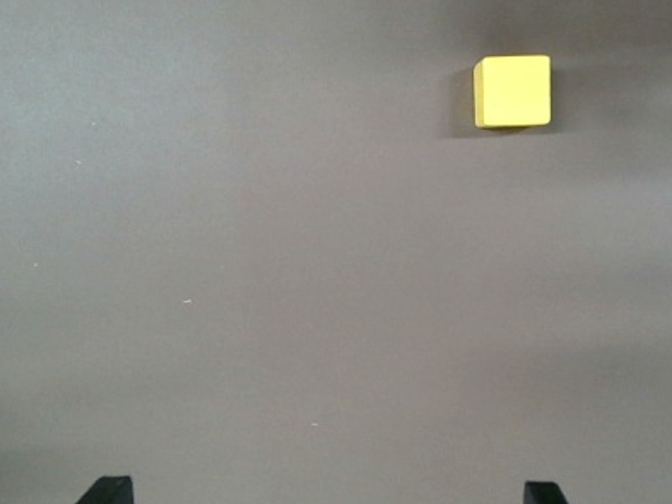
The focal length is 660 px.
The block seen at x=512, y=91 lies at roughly 0.48 metres from the camera.
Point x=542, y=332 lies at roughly 0.55 metres from the camera.
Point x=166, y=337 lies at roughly 0.58 metres from the camera.
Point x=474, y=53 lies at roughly 0.53 metres from the camera.
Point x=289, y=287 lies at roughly 0.56 metres from the camera.
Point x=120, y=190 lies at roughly 0.56 metres from the camera.
